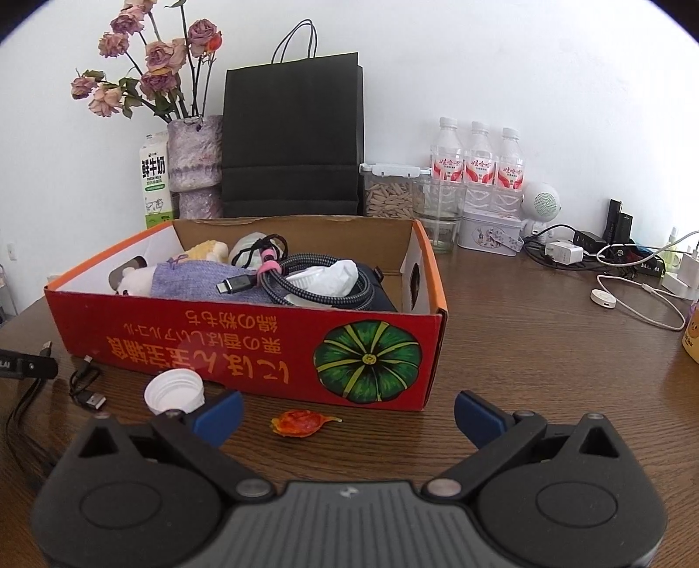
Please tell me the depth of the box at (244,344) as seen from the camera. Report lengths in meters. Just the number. 0.184
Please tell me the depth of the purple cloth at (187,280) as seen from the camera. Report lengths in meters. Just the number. 0.251
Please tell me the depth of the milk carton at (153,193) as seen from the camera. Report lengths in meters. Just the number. 0.580
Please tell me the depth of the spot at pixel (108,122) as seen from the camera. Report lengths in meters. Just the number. 0.591
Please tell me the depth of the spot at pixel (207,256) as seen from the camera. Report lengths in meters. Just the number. 0.306
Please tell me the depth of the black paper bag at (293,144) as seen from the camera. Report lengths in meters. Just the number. 0.498
